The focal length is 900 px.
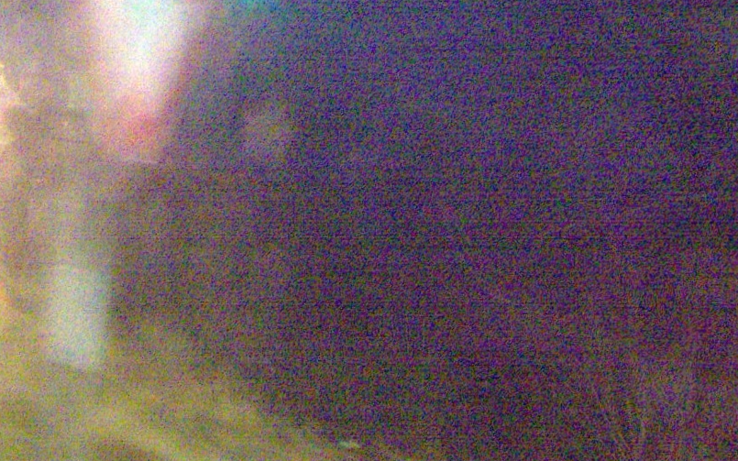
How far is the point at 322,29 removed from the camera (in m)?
3.40

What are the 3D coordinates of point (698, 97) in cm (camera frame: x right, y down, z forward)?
(1022, -406, 3038)

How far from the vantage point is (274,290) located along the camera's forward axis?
22095 mm

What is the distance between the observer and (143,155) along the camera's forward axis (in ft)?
10.7

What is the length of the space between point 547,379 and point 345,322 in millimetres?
5540

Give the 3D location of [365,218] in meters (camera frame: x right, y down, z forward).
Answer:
(-0.22, -0.43, 33.82)

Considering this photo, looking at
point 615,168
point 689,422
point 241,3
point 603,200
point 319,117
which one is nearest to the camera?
point 241,3

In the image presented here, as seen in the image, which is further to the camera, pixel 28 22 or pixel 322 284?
pixel 322 284

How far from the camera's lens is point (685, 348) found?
21.8 metres

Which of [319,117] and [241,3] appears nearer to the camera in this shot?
[241,3]

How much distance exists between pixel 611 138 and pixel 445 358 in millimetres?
12830

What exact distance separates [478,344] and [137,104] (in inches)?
955

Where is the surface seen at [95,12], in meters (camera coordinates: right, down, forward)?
(-0.93, -0.72, 2.98)

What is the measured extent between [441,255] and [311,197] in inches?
267

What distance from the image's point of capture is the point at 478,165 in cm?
3575

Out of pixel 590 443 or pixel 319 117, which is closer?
pixel 319 117

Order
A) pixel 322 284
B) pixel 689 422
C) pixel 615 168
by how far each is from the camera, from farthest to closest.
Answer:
pixel 615 168 > pixel 322 284 > pixel 689 422

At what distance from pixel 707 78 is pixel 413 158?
10373mm

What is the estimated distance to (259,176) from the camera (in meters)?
3.43

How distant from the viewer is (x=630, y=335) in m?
20.8

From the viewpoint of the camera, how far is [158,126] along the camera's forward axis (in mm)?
3297

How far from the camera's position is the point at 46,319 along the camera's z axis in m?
8.76

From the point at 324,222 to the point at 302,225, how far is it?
943 millimetres
